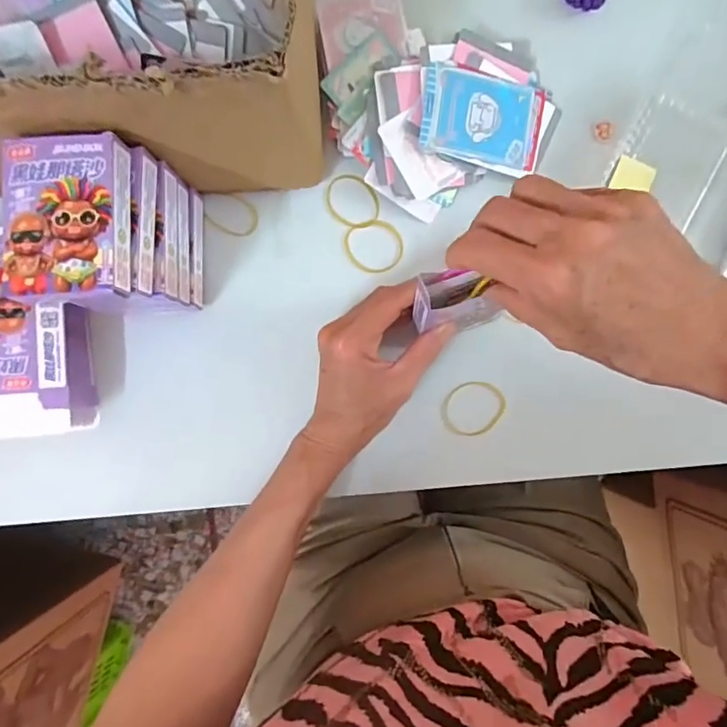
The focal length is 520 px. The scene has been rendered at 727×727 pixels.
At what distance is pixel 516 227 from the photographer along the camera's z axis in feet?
0.768

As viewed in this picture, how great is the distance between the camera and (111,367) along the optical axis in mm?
406

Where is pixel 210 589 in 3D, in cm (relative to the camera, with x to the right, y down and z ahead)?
(-9.4, 13.8, 31.5)

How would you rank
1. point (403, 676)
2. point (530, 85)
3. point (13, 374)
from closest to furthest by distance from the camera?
point (403, 676) < point (13, 374) < point (530, 85)

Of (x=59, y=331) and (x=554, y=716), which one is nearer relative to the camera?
(x=554, y=716)

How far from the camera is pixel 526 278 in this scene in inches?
8.88

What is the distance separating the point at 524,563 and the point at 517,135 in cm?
34.3

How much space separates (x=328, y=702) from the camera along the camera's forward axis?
27.3 cm

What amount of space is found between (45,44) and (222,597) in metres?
0.366

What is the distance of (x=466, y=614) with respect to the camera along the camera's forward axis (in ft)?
1.091

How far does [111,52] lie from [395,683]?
42.0 centimetres

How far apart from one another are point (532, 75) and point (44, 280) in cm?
37.7

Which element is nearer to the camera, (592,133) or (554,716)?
(554,716)

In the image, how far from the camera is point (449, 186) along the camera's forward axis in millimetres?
400

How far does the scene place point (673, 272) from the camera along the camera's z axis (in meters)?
0.218

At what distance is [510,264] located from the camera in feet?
0.758

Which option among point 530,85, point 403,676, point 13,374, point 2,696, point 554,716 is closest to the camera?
point 554,716

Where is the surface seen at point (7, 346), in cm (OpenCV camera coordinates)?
(-25.1, -1.2, 36.4)

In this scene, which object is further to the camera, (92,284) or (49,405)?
(49,405)

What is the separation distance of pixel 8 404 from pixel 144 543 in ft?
2.594

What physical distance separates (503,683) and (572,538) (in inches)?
8.92

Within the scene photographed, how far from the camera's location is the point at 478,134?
0.394 m

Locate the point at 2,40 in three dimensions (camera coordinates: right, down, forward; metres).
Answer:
(-0.230, -0.205, 0.328)
